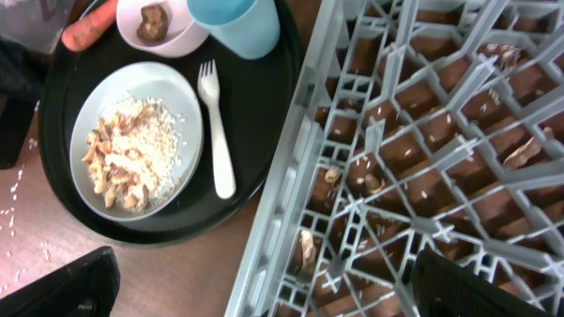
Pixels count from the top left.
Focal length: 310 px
How far up or down in the gripper frame must the TCP shift to be aligned with the small white bowl at pixel (187,35) in millimeters? 51 mm up.
In this picture, the small white bowl at pixel (187,35) is left of the gripper or right? Left.
How far forward until the jaws are level with the white fork at pixel (208,86) in millimeters? About 268 mm.
depth from camera for the round tray at pixel (258,82)
Report lengths in millimeters. About 334 mm.
How far left/right must the TCP travel to sit in line with the light blue cup at pixel (231,8) in millimeters? 33 mm to the left.
Looking down the gripper's axis, how far ahead of the tips is the small white bowl at pixel (187,35) in millimeters? About 275 mm.
Sideways move to line up with the white fork at pixel (208,86), please. Report lengths in millimeters. 60 mm to the left.
side-to-side offset of the round tray at pixel (258,82) from fingertips
Report lengths in millimeters. 5 mm to the left.
